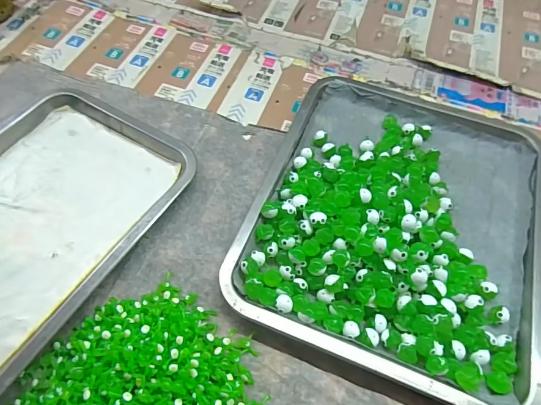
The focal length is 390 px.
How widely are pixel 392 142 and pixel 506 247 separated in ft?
0.494

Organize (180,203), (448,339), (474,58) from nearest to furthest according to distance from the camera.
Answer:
(448,339), (180,203), (474,58)

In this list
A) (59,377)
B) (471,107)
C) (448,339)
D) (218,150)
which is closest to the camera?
(59,377)

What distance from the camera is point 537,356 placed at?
0.307 m

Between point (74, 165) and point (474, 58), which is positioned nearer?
point (74, 165)

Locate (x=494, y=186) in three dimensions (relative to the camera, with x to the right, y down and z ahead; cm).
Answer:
(23.3, -1.6, 41.7)

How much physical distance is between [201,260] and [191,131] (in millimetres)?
161

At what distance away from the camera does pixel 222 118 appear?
44.8 cm

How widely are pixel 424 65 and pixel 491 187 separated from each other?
0.634 ft

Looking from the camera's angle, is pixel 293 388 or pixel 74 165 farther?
pixel 74 165

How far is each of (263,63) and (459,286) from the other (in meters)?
0.348

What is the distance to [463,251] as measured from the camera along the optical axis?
0.363 metres

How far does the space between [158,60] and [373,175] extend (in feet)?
1.016

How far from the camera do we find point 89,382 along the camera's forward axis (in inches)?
10.60

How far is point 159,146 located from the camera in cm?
40.8

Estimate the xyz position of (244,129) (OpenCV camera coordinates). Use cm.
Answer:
(-3.1, -8.3, 44.1)

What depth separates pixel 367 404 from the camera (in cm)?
29.7

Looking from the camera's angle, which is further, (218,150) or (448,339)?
(218,150)

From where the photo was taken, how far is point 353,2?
58.7cm

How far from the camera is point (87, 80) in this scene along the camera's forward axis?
46.6 cm

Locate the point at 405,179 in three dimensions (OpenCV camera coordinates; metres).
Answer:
(0.133, -0.023, 0.392)

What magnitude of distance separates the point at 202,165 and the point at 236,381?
0.215m

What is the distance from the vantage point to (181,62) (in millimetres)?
496
